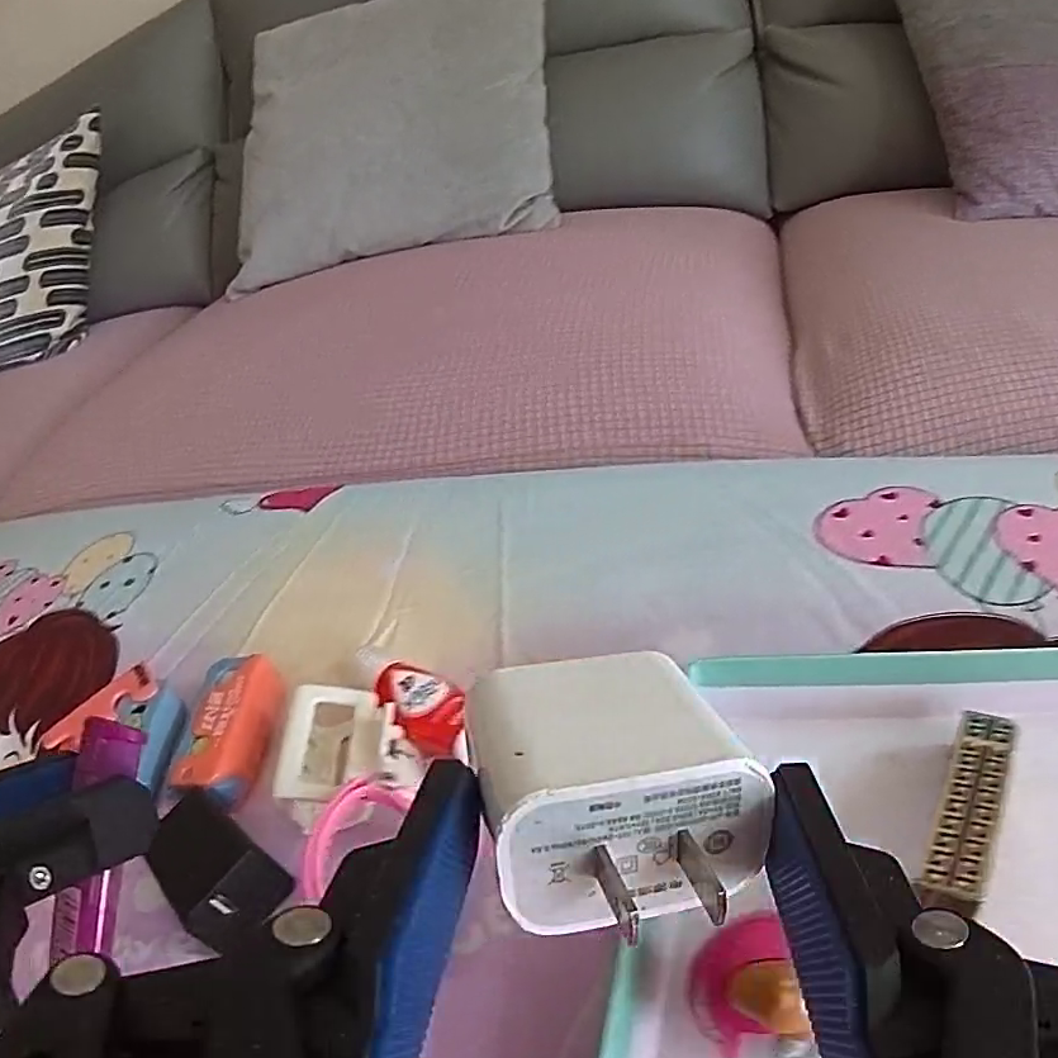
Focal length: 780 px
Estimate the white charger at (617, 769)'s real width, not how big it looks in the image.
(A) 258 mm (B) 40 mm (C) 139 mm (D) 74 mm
(B) 40 mm

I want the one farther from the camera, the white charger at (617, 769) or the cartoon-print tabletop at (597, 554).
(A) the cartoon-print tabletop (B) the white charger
(A) the cartoon-print tabletop

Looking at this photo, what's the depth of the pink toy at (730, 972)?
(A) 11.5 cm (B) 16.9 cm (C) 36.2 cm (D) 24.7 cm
(B) 16.9 cm

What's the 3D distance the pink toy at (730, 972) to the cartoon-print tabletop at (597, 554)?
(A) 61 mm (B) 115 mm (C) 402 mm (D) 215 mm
(D) 215 mm

